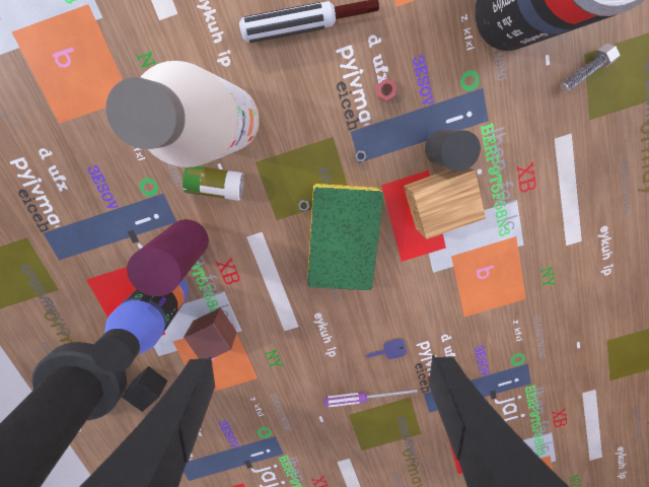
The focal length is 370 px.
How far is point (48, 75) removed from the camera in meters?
0.320

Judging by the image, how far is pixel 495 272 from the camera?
1.302 feet

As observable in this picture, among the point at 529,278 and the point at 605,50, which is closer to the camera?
the point at 605,50

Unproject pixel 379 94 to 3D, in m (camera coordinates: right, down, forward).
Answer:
(0.049, -0.132, 0.328)

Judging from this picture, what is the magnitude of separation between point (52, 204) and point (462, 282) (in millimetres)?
419

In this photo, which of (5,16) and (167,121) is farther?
(5,16)

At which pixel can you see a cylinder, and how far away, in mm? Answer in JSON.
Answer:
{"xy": [167, 258], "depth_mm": 284}

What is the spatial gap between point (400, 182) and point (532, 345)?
25.2 centimetres

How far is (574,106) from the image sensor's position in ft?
1.139

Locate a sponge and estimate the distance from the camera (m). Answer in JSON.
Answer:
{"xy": [344, 236], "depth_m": 0.350}

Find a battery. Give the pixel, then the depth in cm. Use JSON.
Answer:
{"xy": [213, 183], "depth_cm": 32.9}

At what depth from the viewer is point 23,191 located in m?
0.349

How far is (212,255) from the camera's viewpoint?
1.236 feet

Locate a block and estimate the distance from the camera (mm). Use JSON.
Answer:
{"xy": [445, 202], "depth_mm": 334}

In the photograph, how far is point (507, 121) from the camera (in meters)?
0.349

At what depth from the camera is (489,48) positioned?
32.9cm

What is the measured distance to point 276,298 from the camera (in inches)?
15.56

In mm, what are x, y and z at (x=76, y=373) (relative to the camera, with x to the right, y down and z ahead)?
(-253, 133, 379)

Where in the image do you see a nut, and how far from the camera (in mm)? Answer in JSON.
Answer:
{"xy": [305, 207], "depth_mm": 365}

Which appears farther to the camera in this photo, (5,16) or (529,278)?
(529,278)

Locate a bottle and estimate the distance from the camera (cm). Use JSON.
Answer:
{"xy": [164, 118], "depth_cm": 16.4}

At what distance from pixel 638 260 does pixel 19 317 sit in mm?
661

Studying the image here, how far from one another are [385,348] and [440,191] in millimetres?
189
